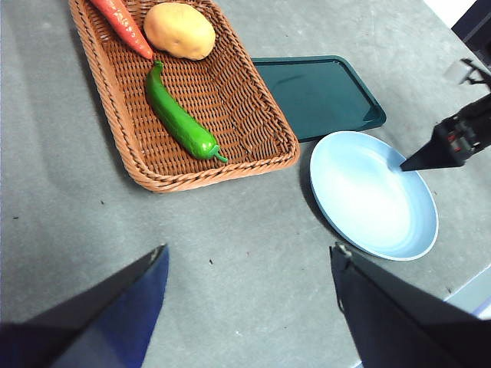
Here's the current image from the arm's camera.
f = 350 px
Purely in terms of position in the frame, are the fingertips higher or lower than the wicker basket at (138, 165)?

lower

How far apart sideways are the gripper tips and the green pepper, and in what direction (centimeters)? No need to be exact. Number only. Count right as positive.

-8

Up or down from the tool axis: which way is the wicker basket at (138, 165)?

down

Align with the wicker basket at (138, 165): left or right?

left

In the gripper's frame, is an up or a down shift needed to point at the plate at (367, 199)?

down

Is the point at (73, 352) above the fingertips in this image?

no

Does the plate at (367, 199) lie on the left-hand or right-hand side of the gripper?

right

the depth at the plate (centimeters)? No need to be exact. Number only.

49

